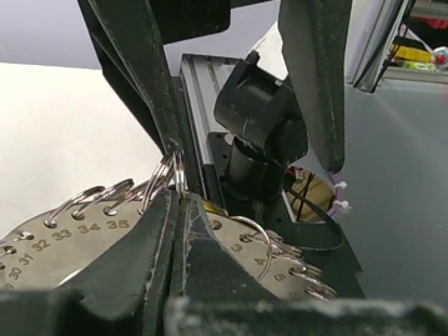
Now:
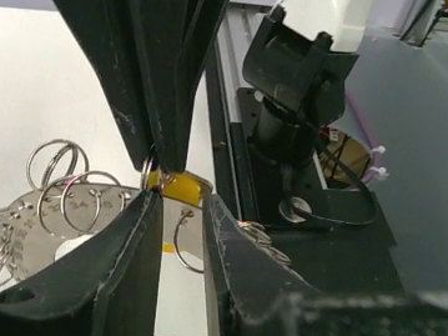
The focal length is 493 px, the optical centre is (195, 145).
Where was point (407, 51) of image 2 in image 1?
[360, 97]
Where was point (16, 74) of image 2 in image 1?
out of view
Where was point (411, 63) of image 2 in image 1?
[364, 107]
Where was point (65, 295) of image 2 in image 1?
on the gripper
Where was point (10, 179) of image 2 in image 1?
out of view
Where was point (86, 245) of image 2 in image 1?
on the gripper
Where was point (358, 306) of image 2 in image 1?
on the gripper
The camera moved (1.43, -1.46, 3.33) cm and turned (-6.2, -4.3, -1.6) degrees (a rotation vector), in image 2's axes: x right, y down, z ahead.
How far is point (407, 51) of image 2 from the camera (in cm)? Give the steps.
Same point in image 1: (360, 97)
Lens distortion: small
Corrected for the turn = (360, 97) rotated by (6.2, 4.3, 1.6) degrees = (408, 46)
Shift in y = 46 − 51 = -5 px, too small to triangulate
Depth ≈ 70.1 cm
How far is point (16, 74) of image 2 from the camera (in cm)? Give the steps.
Same point in image 1: out of view, so can't triangulate
Depth ≈ 55.2 cm
